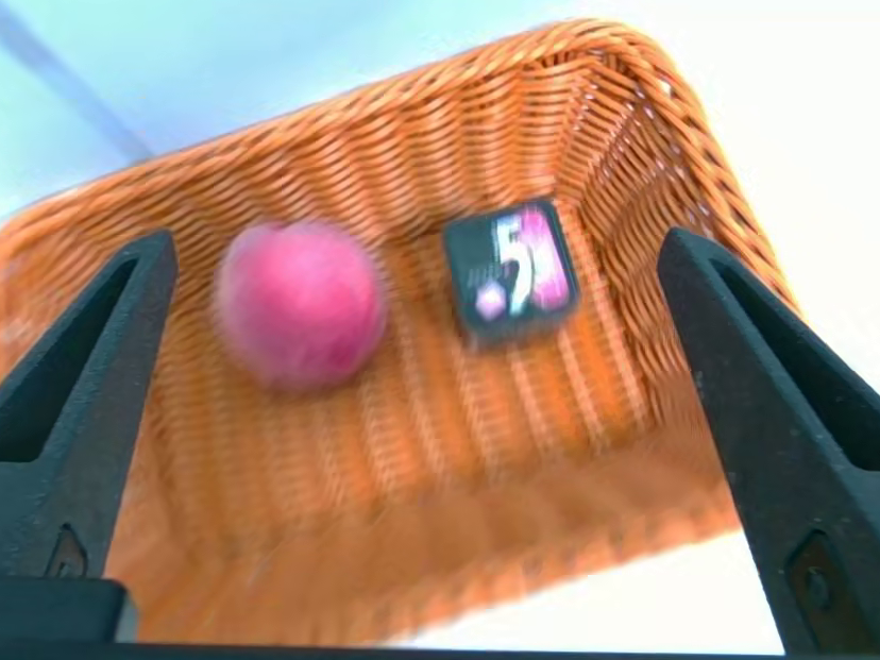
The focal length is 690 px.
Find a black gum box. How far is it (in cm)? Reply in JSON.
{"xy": [517, 291], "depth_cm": 24.6}
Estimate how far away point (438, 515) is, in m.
0.284
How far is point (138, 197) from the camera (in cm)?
29.4
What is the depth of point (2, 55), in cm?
22.6
